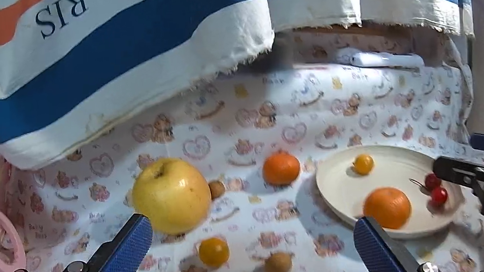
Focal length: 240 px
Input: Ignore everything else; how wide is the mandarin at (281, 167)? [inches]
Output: 1.9 inches
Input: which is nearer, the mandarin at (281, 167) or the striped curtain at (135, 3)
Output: the striped curtain
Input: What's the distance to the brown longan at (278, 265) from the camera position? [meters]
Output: 0.180 meters
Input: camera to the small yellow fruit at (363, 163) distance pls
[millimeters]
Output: 302 millimeters
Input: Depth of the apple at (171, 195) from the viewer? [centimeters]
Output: 21.8 centimeters
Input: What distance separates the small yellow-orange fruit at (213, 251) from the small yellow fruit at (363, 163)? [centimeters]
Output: 22.5 centimeters
